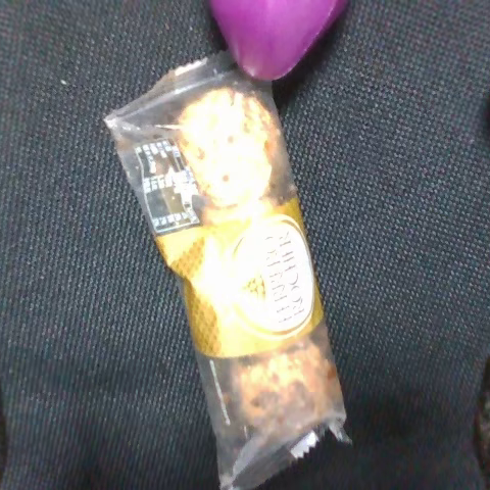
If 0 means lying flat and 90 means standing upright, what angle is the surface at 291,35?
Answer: 37 deg
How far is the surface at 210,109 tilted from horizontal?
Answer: 27 deg
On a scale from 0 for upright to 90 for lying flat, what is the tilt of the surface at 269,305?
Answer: 76 deg
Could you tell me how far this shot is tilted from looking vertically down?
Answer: 14 deg
